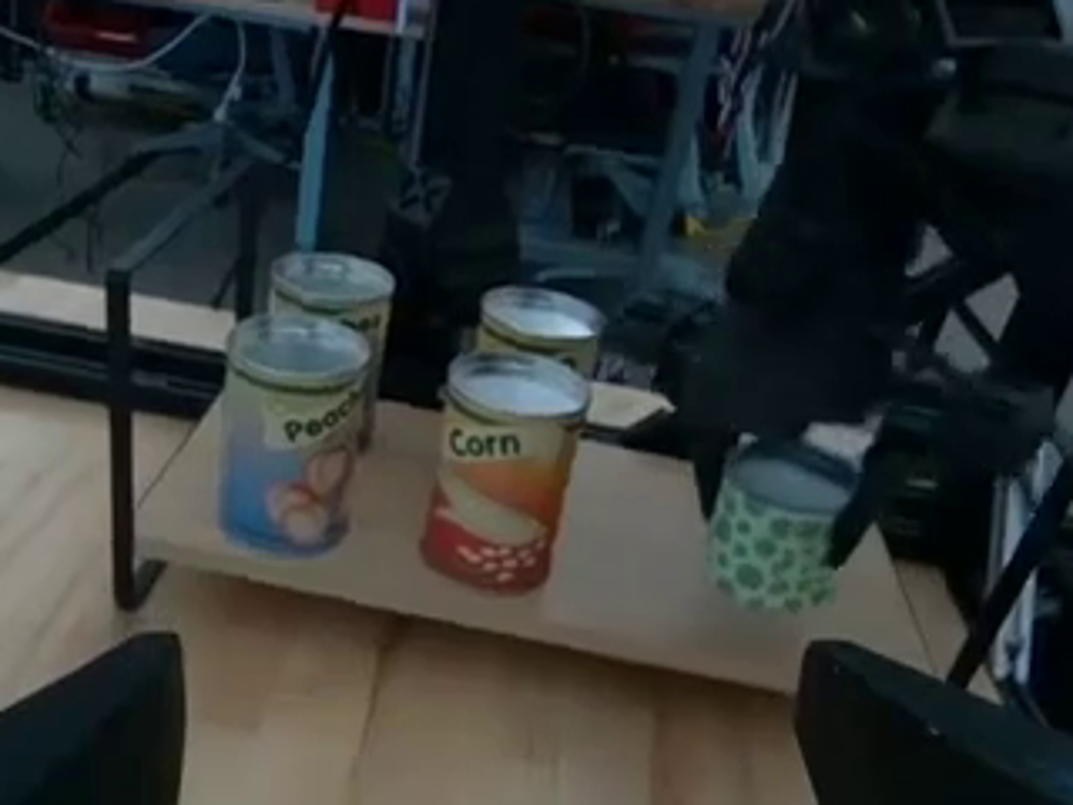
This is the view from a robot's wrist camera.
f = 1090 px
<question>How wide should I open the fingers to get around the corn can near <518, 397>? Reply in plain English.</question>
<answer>The width across the corn can near <518, 397> works out to 2.4 inches.</answer>
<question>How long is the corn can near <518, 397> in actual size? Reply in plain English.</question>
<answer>In real life, the corn can near <518, 397> is about 4.4 inches long.</answer>
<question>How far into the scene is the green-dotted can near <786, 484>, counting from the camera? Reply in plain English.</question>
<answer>The depth of the green-dotted can near <786, 484> is 19.1 inches.</answer>
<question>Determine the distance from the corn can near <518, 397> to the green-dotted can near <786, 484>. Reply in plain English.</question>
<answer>Measured in 3D, the distance from the corn can near <518, 397> to the green-dotted can near <786, 484> is 5.0 inches.</answer>
